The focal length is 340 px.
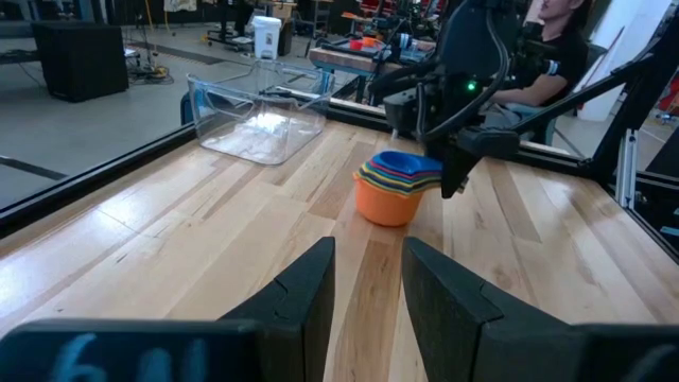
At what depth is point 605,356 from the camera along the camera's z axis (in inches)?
1.42

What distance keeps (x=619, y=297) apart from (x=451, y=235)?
0.621ft

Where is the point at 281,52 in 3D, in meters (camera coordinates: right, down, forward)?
(-0.826, -1.945, 4.714)

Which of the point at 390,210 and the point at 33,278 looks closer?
the point at 33,278

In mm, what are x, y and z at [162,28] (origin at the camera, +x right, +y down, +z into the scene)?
(-2644, -2451, 5033)

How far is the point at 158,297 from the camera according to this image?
285 millimetres

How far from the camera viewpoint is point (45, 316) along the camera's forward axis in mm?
254

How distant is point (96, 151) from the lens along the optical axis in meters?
2.162

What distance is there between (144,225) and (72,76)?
10.461 ft

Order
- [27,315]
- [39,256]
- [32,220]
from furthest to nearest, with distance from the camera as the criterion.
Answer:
[32,220] → [39,256] → [27,315]

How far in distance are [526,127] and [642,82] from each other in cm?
19.4

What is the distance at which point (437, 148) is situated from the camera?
400 mm

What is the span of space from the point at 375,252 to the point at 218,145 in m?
0.313

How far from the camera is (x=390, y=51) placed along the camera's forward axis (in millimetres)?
1776

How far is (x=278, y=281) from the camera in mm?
73

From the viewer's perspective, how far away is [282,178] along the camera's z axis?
1.629 feet

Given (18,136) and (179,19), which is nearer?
(18,136)

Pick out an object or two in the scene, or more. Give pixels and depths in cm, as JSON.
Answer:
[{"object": "measuring cups", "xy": [392, 190], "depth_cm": 39.2}]
